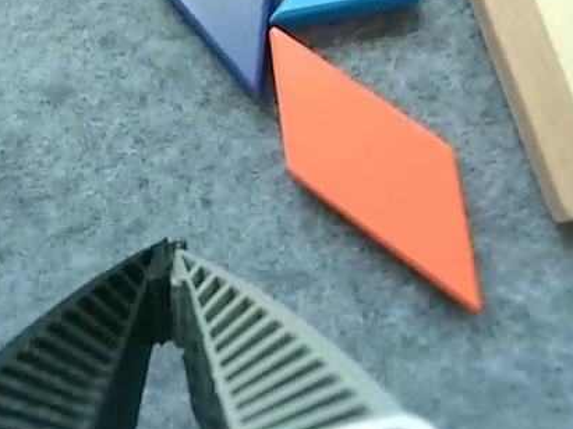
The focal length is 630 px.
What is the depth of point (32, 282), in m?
0.16
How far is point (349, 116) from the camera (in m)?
0.14
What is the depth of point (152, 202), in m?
0.15
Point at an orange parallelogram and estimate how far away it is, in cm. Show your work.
Position in the image: (378, 166)
Endpoints: (342, 213), (412, 120)
Span in pixels = sqrt((412 - 342)^2 + (213 - 120)^2) = 116 px
Real span: about 2.5 cm
Depth = focal length * real span / span in pixels = 630 * 2.5 / 116 = 13.6 cm
